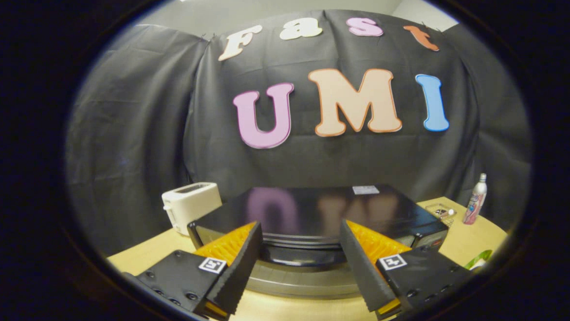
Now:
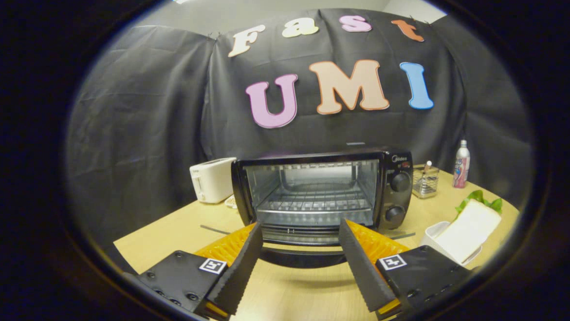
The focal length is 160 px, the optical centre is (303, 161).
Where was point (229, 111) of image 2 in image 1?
[213, 125]
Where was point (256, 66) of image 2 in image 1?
[247, 72]
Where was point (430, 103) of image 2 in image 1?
[446, 125]
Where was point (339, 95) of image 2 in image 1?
[343, 112]
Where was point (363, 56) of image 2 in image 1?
[373, 64]
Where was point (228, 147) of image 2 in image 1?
[210, 169]
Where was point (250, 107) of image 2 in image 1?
[237, 122]
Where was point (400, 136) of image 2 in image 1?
[412, 163]
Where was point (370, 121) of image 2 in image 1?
[378, 146]
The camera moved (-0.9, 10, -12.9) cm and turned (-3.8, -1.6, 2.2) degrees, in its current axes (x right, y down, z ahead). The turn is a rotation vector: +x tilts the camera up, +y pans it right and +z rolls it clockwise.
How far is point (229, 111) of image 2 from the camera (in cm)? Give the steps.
In image 1: (213, 125)
Lens distortion: too large to triangulate
Depth by eye: about 83.3 cm
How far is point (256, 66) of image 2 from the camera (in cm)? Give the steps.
In image 1: (247, 72)
Lens distortion: too large to triangulate
Depth by eye: about 75.8 cm
